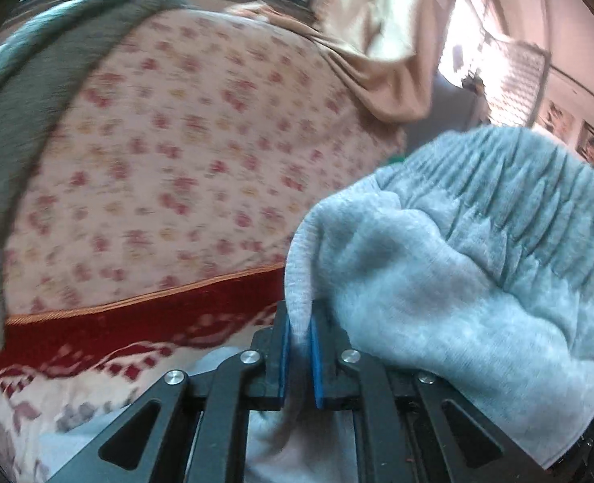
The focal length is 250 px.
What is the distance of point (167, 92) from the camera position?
313 mm

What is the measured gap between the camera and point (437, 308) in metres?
0.08

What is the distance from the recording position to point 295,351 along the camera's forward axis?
0.10 meters

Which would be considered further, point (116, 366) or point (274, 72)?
point (274, 72)

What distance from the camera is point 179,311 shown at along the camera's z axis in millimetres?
366

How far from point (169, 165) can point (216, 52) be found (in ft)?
0.75

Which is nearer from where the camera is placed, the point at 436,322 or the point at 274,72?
the point at 436,322

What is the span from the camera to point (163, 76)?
29.7 cm

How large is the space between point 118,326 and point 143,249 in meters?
0.13

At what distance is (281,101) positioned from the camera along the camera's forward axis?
0.45 meters

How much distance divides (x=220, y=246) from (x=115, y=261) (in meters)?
0.19

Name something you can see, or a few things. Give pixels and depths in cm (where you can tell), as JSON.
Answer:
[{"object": "floral cover", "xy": [173, 165], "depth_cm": 35.8}, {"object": "beige cloth", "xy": [366, 57], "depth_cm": 44.6}, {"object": "grey throw", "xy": [40, 85]}, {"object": "grey sweatpants", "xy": [455, 278], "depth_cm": 7.5}]

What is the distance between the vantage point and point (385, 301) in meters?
0.09

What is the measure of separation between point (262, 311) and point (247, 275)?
0.08 meters

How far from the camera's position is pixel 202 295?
39.8 centimetres

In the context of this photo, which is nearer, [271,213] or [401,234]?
[401,234]

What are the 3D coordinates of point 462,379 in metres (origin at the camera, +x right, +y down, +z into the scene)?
(0.053, 0.045, 0.057)

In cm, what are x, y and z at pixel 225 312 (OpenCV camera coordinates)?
(-12.0, 11.9, 38.9)
